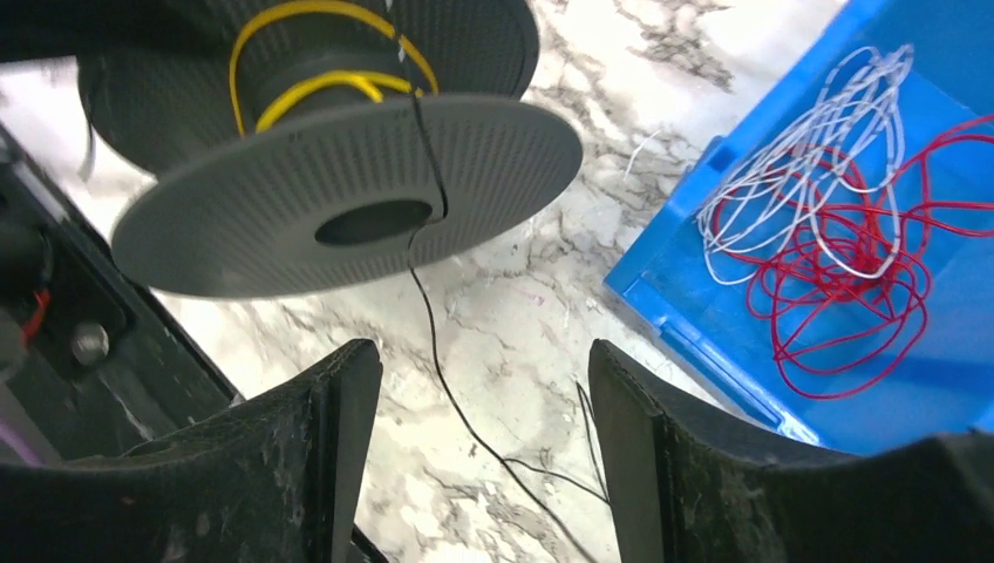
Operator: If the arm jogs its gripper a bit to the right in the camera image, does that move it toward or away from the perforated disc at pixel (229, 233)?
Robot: Away from
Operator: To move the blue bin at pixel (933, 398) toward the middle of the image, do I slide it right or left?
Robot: Left
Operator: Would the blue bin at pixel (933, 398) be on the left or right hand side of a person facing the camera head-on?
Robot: Left
